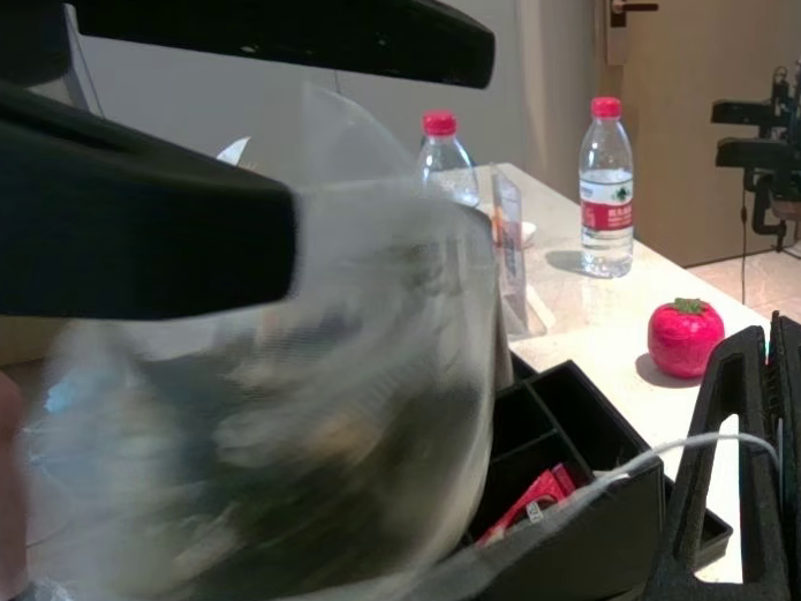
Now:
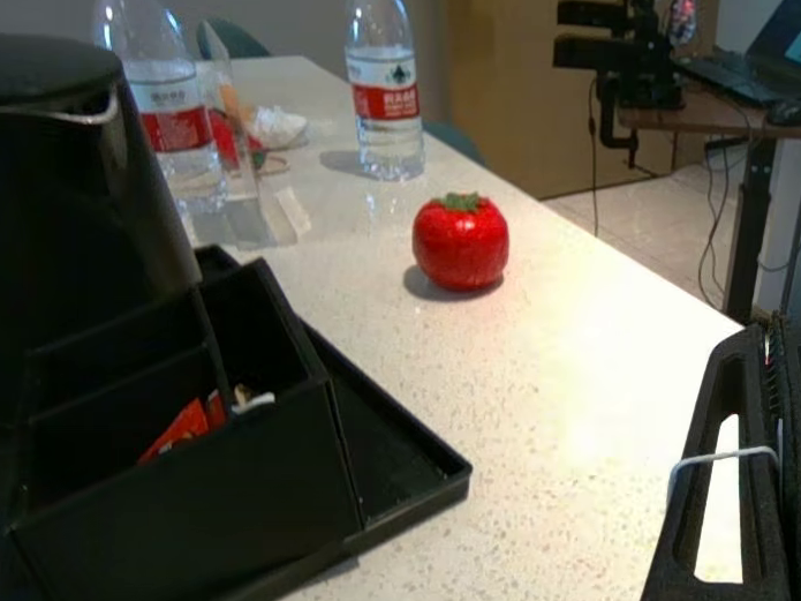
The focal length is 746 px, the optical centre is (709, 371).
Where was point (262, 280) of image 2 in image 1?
[577, 378]
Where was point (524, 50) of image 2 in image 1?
[664, 136]
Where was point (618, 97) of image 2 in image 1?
[772, 191]
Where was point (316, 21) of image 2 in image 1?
[492, 119]
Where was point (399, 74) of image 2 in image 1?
[622, 193]
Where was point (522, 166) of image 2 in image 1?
[657, 240]
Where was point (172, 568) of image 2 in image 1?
[546, 594]
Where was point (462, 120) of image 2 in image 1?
hidden
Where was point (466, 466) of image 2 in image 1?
[727, 527]
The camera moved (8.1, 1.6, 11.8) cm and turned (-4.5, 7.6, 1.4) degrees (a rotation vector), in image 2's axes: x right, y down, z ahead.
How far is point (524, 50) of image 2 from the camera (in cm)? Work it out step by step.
Match in image 1: (664, 136)
Lens distortion: small
Without the rotation = (664, 136) rotated by (4.5, -7.6, -1.4) degrees = (554, 67)
Parallax in x = 554 - 524 = 30 px
Pixels from centre = 554 - 709 = -155 px
Depth = (focal length × move right - pixels from centre × move ahead) / parallax = (746 × 8.1 - (-155) × 11.8) / 30 = (6042.6 - (-1829)) / 30 = 7871.6 / 30 = 262.4 cm
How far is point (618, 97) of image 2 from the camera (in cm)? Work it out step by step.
Match in image 1: (772, 191)
Lens distortion: small
Without the rotation = (772, 191) rotated by (4.5, -7.6, -1.4) degrees = (668, 128)
Parallax in x = 668 - 618 = 50 px
Pixels from centre = 668 - 709 = -41 px
Depth = (focal length × move right - pixels from centre × move ahead) / parallax = (746 × 8.1 - (-41) × 11.8) / 50 = (6042.6 - (-483.8)) / 50 = 6526.4 / 50 = 130.5 cm
